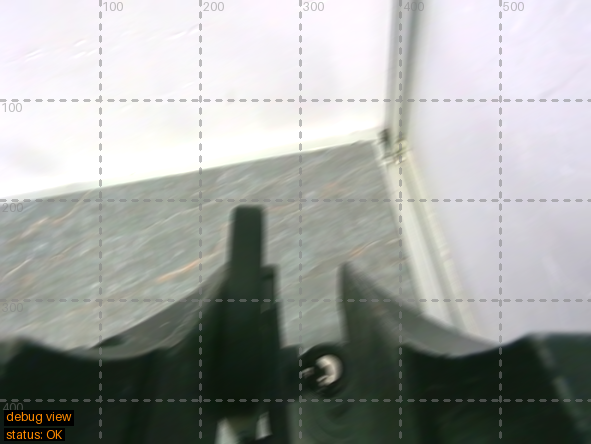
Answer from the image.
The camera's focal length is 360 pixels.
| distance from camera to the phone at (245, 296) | 11.6 centimeters |
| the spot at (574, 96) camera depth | 18.2 centimeters |
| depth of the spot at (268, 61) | 43.2 centimeters |
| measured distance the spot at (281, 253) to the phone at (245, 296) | 30.7 centimeters |
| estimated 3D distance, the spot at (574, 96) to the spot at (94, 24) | 43.7 centimeters |
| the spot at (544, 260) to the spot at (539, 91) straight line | 10.5 centimeters |
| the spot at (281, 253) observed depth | 42.3 centimeters |
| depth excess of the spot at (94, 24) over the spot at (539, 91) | 17.5 centimeters |
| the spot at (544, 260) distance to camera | 22.8 centimeters |
